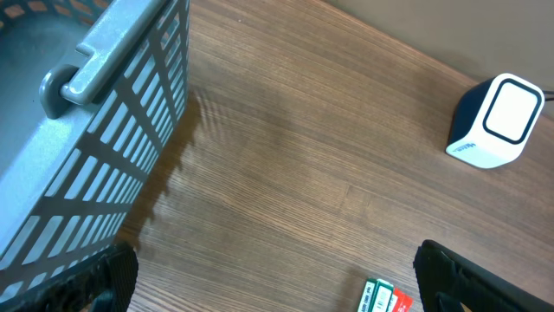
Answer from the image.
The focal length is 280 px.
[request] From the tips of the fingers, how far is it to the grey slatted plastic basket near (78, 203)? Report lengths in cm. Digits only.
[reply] 14
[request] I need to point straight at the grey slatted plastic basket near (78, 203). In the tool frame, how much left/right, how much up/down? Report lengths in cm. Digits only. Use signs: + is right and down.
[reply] (-12, 3)
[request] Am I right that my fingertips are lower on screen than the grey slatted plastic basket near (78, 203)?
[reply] yes
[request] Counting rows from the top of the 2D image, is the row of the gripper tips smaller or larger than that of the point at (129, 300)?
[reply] smaller
